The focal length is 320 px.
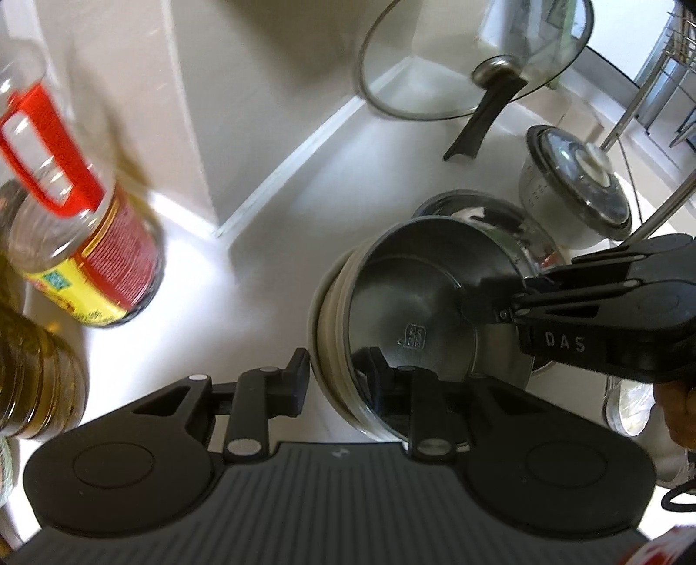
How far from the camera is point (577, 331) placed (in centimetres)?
10.3

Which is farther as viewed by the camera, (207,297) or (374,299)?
(207,297)

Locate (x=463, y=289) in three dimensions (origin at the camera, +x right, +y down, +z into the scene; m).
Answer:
(0.072, 0.009, 0.179)

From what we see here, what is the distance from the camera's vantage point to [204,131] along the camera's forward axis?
0.171 m

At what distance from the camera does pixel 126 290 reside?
226 mm

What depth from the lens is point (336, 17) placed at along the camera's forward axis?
0.215 metres

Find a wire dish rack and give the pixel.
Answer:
[647,90]

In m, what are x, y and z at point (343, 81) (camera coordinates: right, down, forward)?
(0.004, -0.209, 0.308)

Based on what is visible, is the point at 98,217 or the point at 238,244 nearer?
the point at 98,217

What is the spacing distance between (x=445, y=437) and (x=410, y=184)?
0.356 metres

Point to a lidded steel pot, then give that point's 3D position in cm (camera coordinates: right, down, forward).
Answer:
(579,191), at (27.9, -9.6, 29.5)

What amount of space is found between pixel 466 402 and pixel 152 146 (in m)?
0.246

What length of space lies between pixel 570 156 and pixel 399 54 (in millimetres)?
300

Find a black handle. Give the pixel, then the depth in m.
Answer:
(491, 106), 0.323 m

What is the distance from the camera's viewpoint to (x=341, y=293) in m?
0.129

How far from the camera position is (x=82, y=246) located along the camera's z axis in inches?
6.36

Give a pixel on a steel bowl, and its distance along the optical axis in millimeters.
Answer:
(418, 313), 182 millimeters

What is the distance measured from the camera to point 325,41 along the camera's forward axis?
0.742 feet

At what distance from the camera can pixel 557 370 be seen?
0.941 feet

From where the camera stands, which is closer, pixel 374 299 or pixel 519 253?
pixel 374 299

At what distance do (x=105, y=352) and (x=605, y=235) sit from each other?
0.548 m
